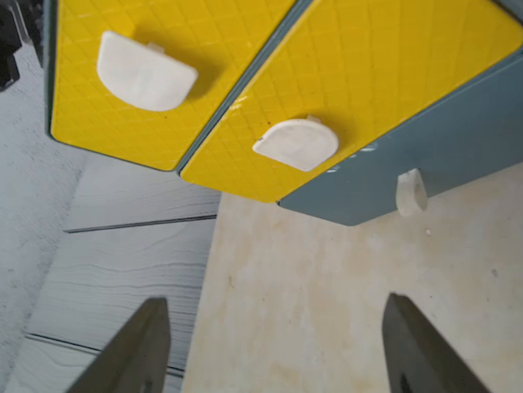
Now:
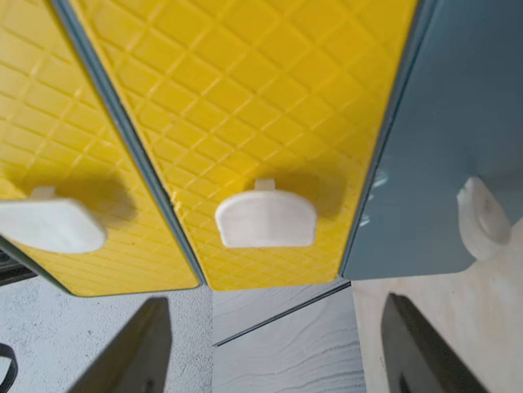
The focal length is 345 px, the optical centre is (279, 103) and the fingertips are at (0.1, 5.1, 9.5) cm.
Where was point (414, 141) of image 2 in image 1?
[404, 136]
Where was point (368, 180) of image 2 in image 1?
[365, 145]
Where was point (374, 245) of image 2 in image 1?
[321, 188]
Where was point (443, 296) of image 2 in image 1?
[320, 240]
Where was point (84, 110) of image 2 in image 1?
[263, 18]
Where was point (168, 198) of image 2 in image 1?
[235, 98]
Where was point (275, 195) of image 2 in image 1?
[327, 131]
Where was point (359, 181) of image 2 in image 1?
[363, 144]
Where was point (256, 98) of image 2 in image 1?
[368, 70]
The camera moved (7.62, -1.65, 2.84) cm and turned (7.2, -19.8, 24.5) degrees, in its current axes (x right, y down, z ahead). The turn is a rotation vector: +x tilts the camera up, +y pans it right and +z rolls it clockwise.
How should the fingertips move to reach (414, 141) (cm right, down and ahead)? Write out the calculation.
In image 1: (404, 136)
Lens distortion: small
Corrected for the turn = (404, 136) rotated by (-7.2, 19.8, -24.5) degrees = (578, 94)
Shift in x = 578 - 414 = 164 px
Pixels from centre = 578 - 279 = 299 px
Depth = (focal length * move right - pixels from centre * move ahead) / shift = (345 * 7.62 - 299 * 2.84) / 164 = (2628.9 - 849.16) / 164 = 1779.74 / 164 = 10.9 cm
Right of the camera = (x - centre x) * depth / focal length = (414 - 279) * 10.9 / 345 = 4.3 cm
Down from the camera = (y - centre y) * depth / focal length = (141 - 103) * 10.9 / 345 = 1.2 cm
From the fingertips = (right, down, depth) - fingertips = (4.3, 1.2, 10.9) - (0.1, 5.1, 9.5) = (4.2, -3.9, 1.4) cm
If I closed now, would that point be between the fingertips? no
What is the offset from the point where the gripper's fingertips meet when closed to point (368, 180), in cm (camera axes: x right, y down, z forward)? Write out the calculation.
In image 1: (365, 145)
Lens distortion: small
Corrected for the turn = (365, 145) rotated by (-7.2, 19.8, -24.5) degrees = (532, 124)
Shift in x = 532 - 368 = 164 px
Pixels from centre = 532 - 279 = 253 px
Depth = (focal length * move right - pixels from centre * move ahead) / shift = (345 * 7.62 - 253 * 2.84) / 164 = (2628.9 - 718.52) / 164 = 1910.38 / 164 = 11.6 cm
Right of the camera ~ 3.0 cm
Down from the camera ~ 2.4 cm
From the fingertips = (right, down, depth) - fingertips = (3.0, 2.4, 11.6) - (0.1, 5.1, 9.5) = (2.9, -2.7, 2.1) cm
If I closed now, would that point be between the fingertips? no
